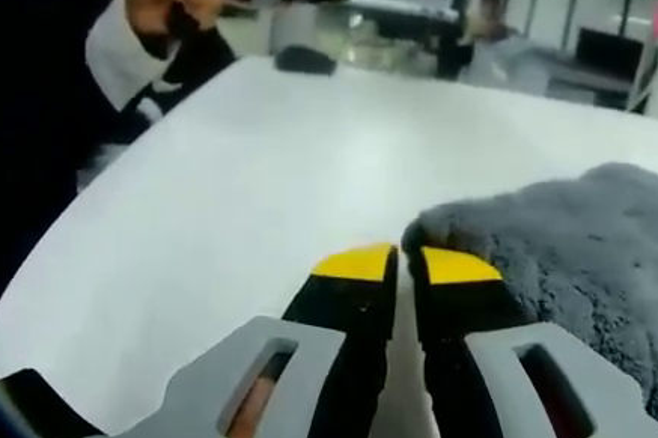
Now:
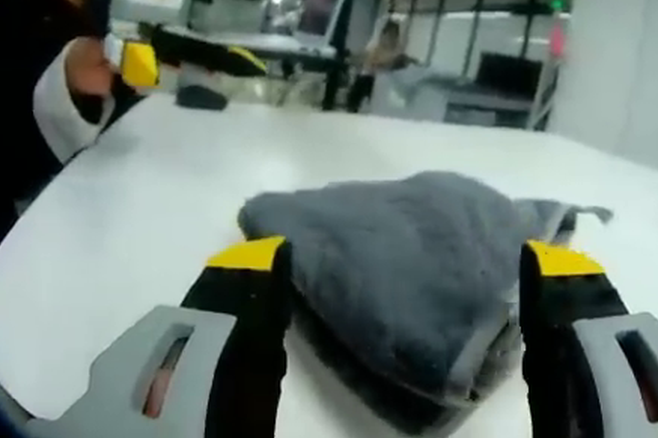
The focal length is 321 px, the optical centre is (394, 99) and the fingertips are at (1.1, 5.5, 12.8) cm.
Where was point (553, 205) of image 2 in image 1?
out of view
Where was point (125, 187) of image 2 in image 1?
[212, 160]
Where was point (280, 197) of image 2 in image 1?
[483, 204]
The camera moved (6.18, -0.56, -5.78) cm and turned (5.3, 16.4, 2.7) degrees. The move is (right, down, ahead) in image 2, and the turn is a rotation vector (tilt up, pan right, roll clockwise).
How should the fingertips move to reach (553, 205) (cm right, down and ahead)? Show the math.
Same point in image 1: out of view, so can't triangulate
Depth ≈ 20.7 cm
Right of the camera ≈ 11.7 cm
Down from the camera ≈ 7.9 cm
Offset = (right, down, depth) - fingertips = (11.7, 7.9, 20.7) - (1.1, 5.5, 12.8) = (10.6, 2.4, 7.9) cm
Would closing now pinch that exact spot? no
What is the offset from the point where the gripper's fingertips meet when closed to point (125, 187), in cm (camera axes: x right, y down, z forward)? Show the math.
Same point in image 1: (212, 160)
Lens distortion: too large to triangulate
Depth ≈ 20.3 cm
Right of the camera ≈ -24.1 cm
Down from the camera ≈ 7.9 cm
Offset = (right, down, depth) - fingertips = (-24.1, 7.9, 20.3) - (1.1, 5.5, 12.8) = (-25.2, 2.4, 7.5) cm
Would closing now pinch that exact spot? no
